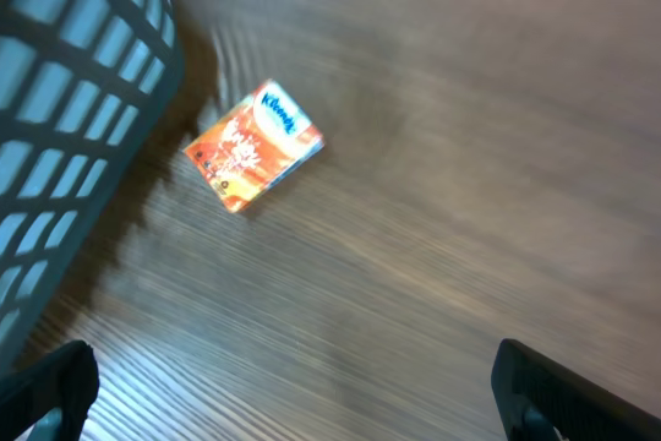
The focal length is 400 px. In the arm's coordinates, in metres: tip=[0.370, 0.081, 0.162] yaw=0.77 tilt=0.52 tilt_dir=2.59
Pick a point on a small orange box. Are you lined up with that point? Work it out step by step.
Small orange box: at (263, 139)
Where the gripper would land: (330, 283)
Gap right in the image ≈ -0.039 m
Gap up in the image ≈ 0.091 m
Image right, in the arm's axes = (cos(yaw), sin(yaw)) = (cos(0.77), sin(0.77)) = (0.718, 0.696)
Image up, in the arm's axes = (-sin(yaw), cos(yaw)) = (-0.696, 0.718)
Move = gap right · image right + gap up · image up = -0.039 · (0.718, 0.696) + 0.091 · (-0.696, 0.718) = (-0.091, 0.038) m
Target = tip + move = (0.370, 0.081) + (-0.091, 0.038) = (0.279, 0.119) m
Length of the move = √((-0.091)² + 0.038²) = 0.099 m
Lined up (within 0.02 m)? 0.099 ≥ 0.02, so no
